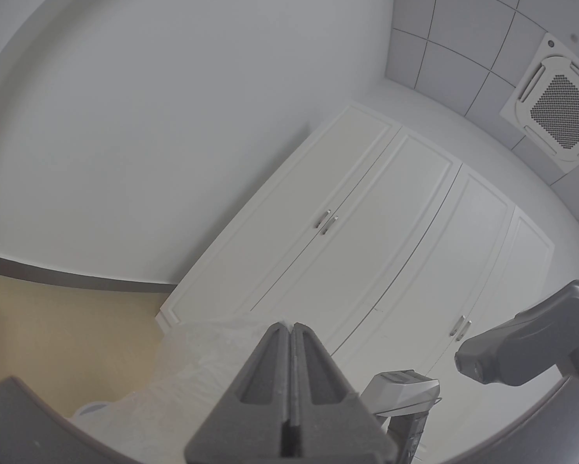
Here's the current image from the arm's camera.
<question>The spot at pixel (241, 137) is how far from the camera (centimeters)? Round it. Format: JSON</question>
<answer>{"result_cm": 97}</answer>
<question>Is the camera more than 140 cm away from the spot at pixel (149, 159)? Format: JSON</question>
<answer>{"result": false}</answer>
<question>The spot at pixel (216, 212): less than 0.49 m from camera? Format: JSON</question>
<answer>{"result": false}</answer>
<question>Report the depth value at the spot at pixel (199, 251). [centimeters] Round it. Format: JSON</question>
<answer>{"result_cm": 133}</answer>
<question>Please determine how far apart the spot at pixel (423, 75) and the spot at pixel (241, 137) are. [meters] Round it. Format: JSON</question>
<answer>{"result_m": 1.91}</answer>
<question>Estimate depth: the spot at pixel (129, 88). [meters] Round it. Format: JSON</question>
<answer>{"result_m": 0.44}</answer>
